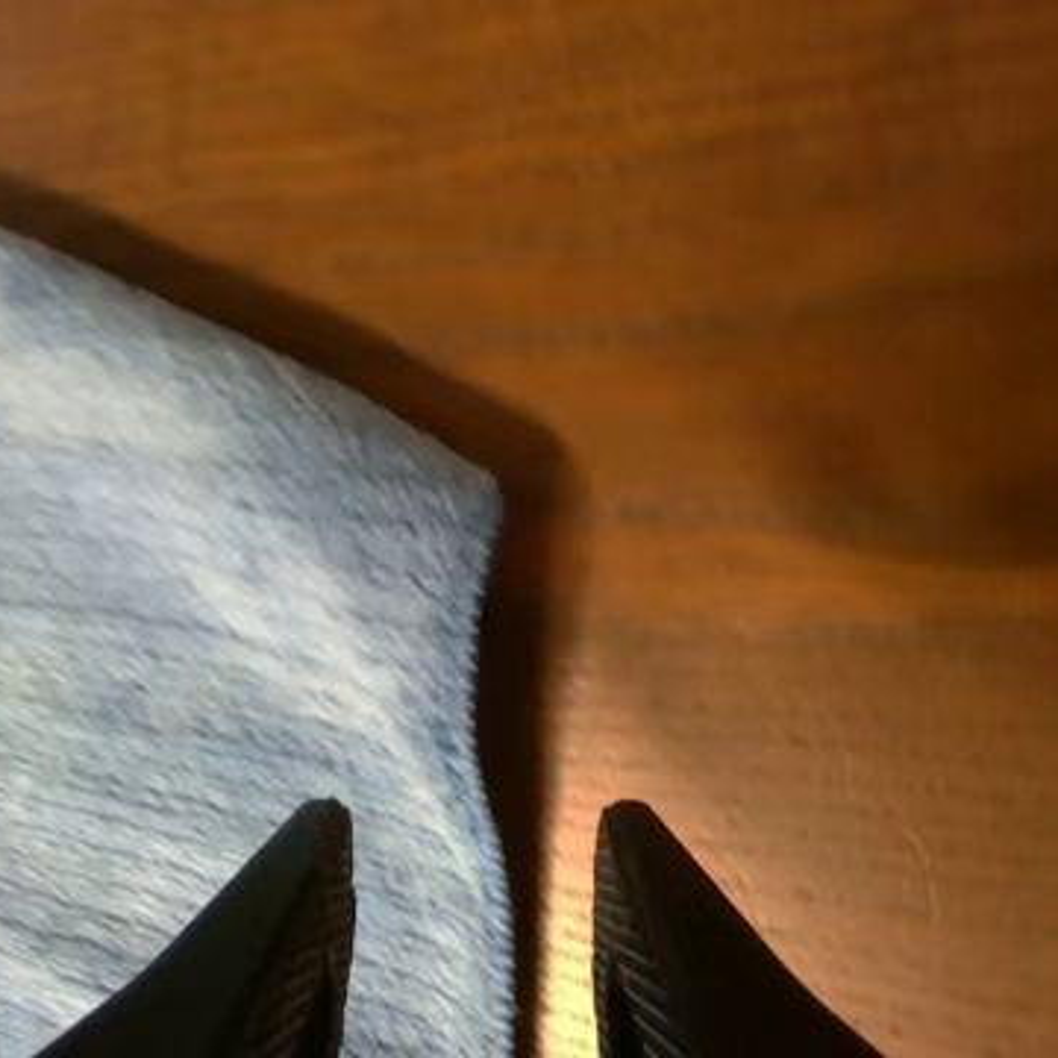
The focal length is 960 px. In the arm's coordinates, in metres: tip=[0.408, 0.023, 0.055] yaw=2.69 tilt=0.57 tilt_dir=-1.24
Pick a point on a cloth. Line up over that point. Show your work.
Cloth: at (45, 603)
Spot straight below the gripper: (638, 727)
Error right in the picture ≈ -0.130 m
Error up in the picture ≈ 0.013 m
Picture right, in the arm's axes = (cos(yaw), sin(yaw)) = (cos(2.69), sin(2.69)) = (-0.900, 0.436)
Picture up, in the arm's axes = (-sin(yaw), cos(yaw)) = (-0.436, -0.900)
Move = error right × picture right + error up × picture up = -0.130 × (-0.900, 0.436) + 0.013 × (-0.436, -0.900) = (0.111, -0.068) m
New position = tip + move = (0.408, 0.023) + (0.111, -0.068) = (0.519, -0.045) m
Length of the move = √(0.111² + (-0.068)²) = 0.130 m
Lined up before moving (within 0.02 m)? 0.130 ≥ 0.02, so no
